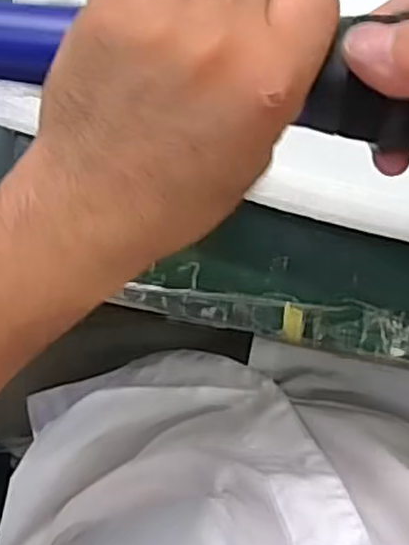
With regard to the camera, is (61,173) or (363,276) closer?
(61,173)

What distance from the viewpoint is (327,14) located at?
229 mm

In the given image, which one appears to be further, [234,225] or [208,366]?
[208,366]

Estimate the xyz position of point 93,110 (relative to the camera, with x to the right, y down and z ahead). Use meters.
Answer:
(-0.037, -0.055, 0.231)

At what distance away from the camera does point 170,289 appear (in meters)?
0.418

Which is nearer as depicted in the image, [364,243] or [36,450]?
[364,243]

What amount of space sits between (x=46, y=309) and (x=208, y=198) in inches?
2.69

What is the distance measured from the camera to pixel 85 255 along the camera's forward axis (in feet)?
0.793

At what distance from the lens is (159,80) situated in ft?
0.721

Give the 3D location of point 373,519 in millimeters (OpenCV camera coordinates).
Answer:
(76, 111, 341)

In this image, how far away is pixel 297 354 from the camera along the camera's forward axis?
1.660 ft

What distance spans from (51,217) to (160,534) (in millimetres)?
185

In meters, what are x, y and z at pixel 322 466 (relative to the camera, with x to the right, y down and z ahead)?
(0.060, 0.098, 0.379)

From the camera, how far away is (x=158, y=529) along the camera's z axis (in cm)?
36.1

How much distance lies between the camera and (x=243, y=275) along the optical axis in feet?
1.372

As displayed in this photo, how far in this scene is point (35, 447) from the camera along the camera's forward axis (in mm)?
523

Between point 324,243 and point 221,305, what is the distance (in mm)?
70

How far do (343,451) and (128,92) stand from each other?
9.40 inches

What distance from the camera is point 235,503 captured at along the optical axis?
14.74 inches

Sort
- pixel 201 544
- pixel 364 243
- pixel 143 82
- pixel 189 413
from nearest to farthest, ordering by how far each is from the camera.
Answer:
pixel 143 82 < pixel 201 544 < pixel 364 243 < pixel 189 413

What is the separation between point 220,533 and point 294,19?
0.788 ft

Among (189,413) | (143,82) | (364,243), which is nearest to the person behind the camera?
(143,82)

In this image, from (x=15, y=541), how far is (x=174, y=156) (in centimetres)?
35.9
